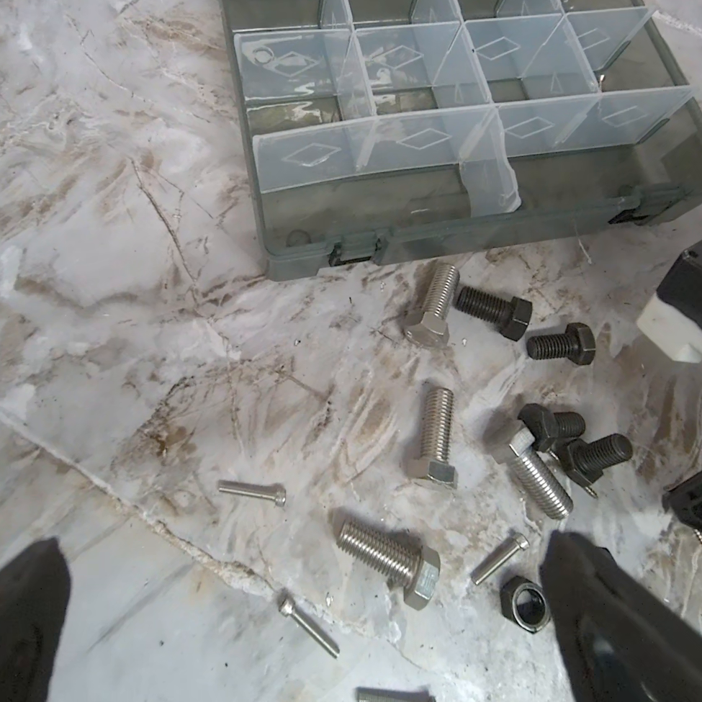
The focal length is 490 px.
### Pushing the silver bolt seen at (x=315, y=631) in a straight line until it touches the black bolt seen at (x=507, y=313): which way does the silver bolt seen at (x=315, y=631) travel in the camera's view, right or left?
A. left B. right
B

### If this photo were flipped upside down, would the black bolt seen at (x=507, y=313) appear below the silver bolt seen at (x=315, y=631)?
A. yes B. no
A

### Reading the objects left to right like words in a sentence, does the silver bolt seen at (x=315, y=631) come after or before the black bolt seen at (x=507, y=313)?
A. before B. after
A

### A curtain is raised over the photo from its bottom edge. Which of the silver bolt seen at (x=315, y=631) or the black bolt seen at (x=507, y=313) gets covered first?
A. the black bolt B. the silver bolt
B

